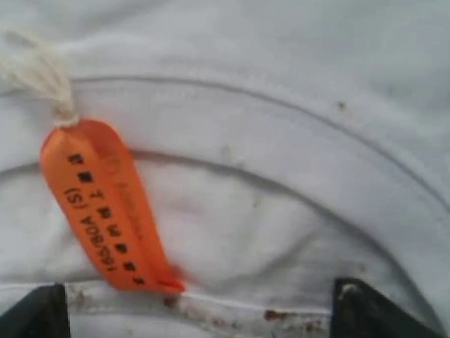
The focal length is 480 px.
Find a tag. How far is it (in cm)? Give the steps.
Pixel: (88, 166)
Opposite edges: (72, 127), (136, 289)
Span in pixels = sqrt((136 - 72)^2 + (289 - 127)^2) = 174 px
True span ≈ 4.4 cm
Distance from the camera = focal length * true span / span in pixels = 480 * 4.4 / 174 = 12.1 cm
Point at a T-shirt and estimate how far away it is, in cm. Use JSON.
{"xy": [312, 121], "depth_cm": 10.9}
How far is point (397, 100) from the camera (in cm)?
10.5
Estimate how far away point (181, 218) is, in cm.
12.3
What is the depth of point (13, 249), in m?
0.135
